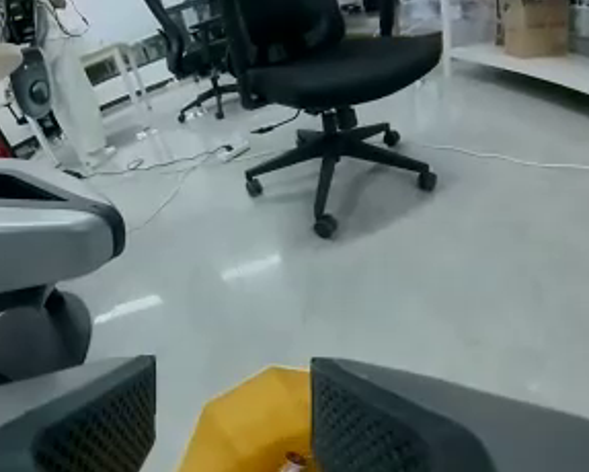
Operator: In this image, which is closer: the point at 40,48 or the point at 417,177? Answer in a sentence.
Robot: Comparing the point at 40,48 with the point at 417,177, the nearer to the camera is the point at 417,177.
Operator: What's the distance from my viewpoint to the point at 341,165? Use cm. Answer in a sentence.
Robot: The point at 341,165 lies at roughly 128 centimetres from the camera.
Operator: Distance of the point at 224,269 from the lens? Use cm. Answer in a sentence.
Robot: The point at 224,269 sits 91 centimetres from the camera.
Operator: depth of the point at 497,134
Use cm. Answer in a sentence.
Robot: The point at 497,134 is at a depth of 128 centimetres.
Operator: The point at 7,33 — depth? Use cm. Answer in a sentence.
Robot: Judging by eye, the point at 7,33 is 118 centimetres from the camera.
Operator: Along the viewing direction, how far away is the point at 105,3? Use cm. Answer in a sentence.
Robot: From the viewpoint of this photo, the point at 105,3 is 329 centimetres away.
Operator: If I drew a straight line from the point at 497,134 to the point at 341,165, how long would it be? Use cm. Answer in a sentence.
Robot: The vector from the point at 497,134 to the point at 341,165 has a length of 74 centimetres.
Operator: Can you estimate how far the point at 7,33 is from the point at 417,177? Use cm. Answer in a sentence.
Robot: The distance from the point at 417,177 to the point at 7,33 is 245 centimetres.
